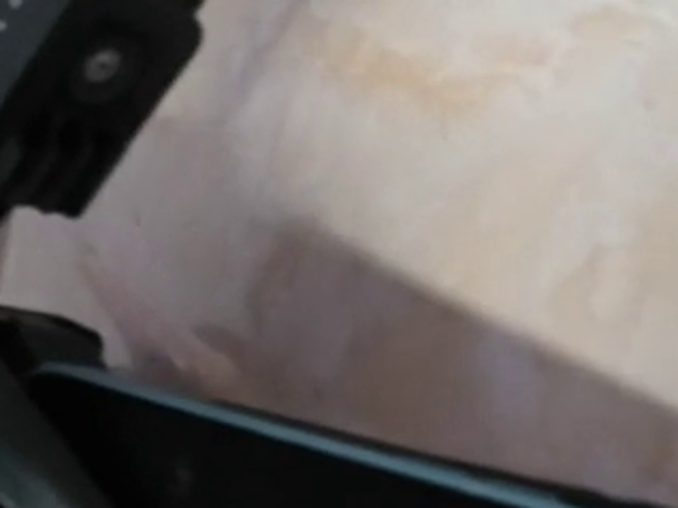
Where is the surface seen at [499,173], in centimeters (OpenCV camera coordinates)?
(2.8, -1.4, 19.0)

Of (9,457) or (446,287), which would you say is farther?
(446,287)

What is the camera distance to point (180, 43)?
0.207 meters

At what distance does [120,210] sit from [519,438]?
0.490 feet

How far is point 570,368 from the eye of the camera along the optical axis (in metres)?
0.169

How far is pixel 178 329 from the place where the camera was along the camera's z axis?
25.3 centimetres

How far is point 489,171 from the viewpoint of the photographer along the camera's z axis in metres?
0.192

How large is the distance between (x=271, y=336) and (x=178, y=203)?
0.184ft

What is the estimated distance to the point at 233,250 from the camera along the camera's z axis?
0.801ft

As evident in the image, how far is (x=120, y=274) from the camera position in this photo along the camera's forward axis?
0.279 metres

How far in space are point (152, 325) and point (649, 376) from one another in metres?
0.138

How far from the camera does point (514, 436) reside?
17.4 centimetres

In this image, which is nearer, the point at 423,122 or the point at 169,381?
the point at 423,122

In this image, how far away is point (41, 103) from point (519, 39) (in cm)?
8.7

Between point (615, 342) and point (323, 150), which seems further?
point (323, 150)

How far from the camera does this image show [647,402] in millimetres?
157

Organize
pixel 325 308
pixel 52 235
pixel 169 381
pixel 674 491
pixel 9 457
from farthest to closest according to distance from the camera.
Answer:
pixel 52 235
pixel 169 381
pixel 325 308
pixel 9 457
pixel 674 491

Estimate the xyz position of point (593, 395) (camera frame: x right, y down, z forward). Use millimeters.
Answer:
(39, 22, 165)

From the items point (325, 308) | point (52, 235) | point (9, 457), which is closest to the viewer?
point (9, 457)

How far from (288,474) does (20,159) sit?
0.081 metres

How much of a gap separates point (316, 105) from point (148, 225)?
64 mm

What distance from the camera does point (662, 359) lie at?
15.7cm

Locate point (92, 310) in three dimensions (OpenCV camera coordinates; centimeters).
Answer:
(-6.5, 1.5, 28.5)
